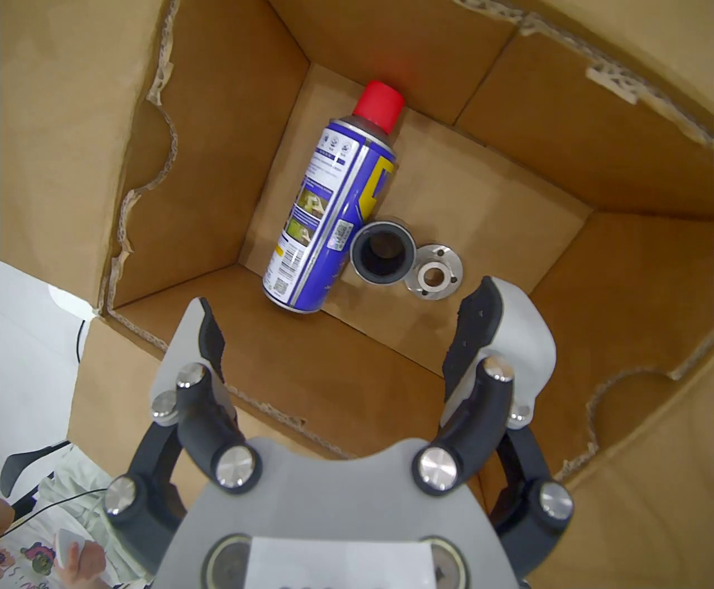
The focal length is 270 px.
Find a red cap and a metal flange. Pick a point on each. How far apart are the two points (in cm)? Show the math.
Red cap: pixel (379, 107), depth ≈ 19.4 cm
Metal flange: pixel (435, 272), depth ≈ 26.3 cm
Gap in the image plane ≈ 13.6 cm
Depth gap = 26.3 − 19.4 = 6.9 cm
Straight-line distance = √(gap in the image plane² + depth gap²) = √(13.6² + 6.9²) = 15.3 cm
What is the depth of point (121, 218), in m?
0.150
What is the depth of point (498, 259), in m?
0.250
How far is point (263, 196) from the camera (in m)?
0.277
